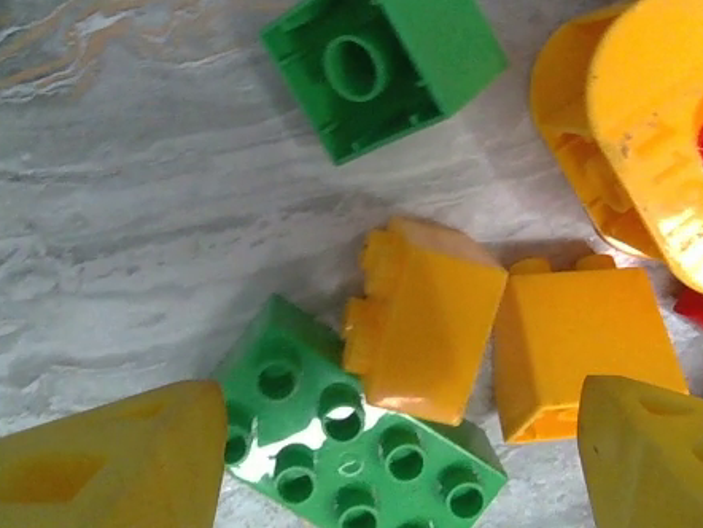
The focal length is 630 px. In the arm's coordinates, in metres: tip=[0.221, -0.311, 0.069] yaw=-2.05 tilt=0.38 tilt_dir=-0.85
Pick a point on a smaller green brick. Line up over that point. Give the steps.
Smaller green brick: at (384, 43)
Spot straight below the gripper: (382, 359)
Offset right in the image ≈ 0.001 m
Offset up in the image ≈ 0.057 m
Image right, in the arm's axes = (cos(yaw), sin(yaw)) = (cos(-2.05), sin(-2.05)) = (-0.461, -0.887)
Image up, in the arm's axes = (-sin(yaw), cos(yaw)) = (0.887, -0.461)
Move = offset right × image right + offset up × image up = 0.001 × (-0.461, -0.887) + 0.057 × (0.887, -0.461) = (0.050, -0.027) m
Goal = tip + move = (0.221, -0.311) + (0.050, -0.027) = (0.271, -0.338) m
Length of the move = √(0.050² + (-0.027)²) = 0.057 m
Lined up before the move (within 0.02 m)? 0.057 ≥ 0.02, so no
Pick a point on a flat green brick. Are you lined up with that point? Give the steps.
Flat green brick: at (360, 457)
Spot straight below the gripper: (382, 359)
Offset right in the image ≈ -0.004 m
Offset up in the image ≈ -0.026 m
Image right, in the arm's axes = (cos(yaw), sin(yaw)) = (cos(-2.05), sin(-2.05)) = (-0.461, -0.887)
Image up, in the arm's axes = (-sin(yaw), cos(yaw)) = (0.887, -0.461)
Move = offset right × image right + offset up × image up = -0.004 × (-0.461, -0.887) + (-0.026) × (0.887, -0.461) = (-0.021, 0.016) m
Goal = tip + move = (0.221, -0.311) + (-0.021, 0.016) = (0.200, -0.295) m
Length of the move = √((-0.021)² + 0.016²) = 0.026 m
Lined up (within 0.02 m)? 0.026 ≥ 0.02, so no
